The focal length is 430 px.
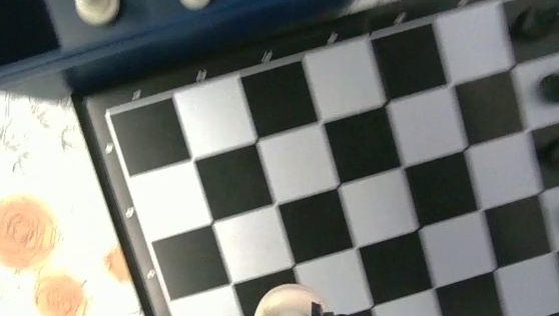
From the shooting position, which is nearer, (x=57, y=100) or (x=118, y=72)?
(x=118, y=72)

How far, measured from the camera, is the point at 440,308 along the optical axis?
20.9 cm

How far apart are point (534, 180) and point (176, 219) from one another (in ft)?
0.579

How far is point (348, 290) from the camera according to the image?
0.683 ft

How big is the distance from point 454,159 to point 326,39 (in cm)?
8.5

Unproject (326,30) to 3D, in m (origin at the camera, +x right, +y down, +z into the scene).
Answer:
(0.022, -0.059, 0.205)

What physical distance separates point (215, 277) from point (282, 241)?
3.7 centimetres

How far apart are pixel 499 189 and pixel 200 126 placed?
0.149m

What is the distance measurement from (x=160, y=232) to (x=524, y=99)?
0.187 meters

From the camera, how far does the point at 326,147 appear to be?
20.6 centimetres

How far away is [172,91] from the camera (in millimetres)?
205

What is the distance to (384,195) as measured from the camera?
0.207m

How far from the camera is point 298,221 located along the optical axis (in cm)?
20.7

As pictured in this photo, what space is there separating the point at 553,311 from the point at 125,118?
23.4 cm

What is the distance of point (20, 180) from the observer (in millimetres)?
221

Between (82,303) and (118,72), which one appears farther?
(82,303)

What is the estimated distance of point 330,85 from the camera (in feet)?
0.674

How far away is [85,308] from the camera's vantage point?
0.734 ft

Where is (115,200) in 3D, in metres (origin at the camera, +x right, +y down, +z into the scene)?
(-0.078, 0.021, 0.206)

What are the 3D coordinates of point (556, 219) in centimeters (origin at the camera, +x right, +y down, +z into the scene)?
(13.9, 3.1, 20.9)
